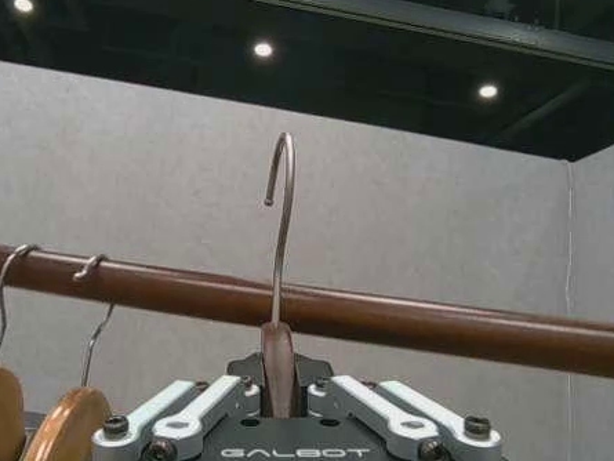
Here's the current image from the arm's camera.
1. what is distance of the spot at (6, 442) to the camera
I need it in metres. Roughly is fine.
0.29 m.
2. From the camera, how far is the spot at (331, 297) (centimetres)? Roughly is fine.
27 cm.
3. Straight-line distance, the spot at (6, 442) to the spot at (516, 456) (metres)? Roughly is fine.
1.74 m.
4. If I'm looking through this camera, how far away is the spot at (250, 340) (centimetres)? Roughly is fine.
162 cm.
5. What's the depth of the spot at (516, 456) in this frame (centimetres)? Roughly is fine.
171 cm.
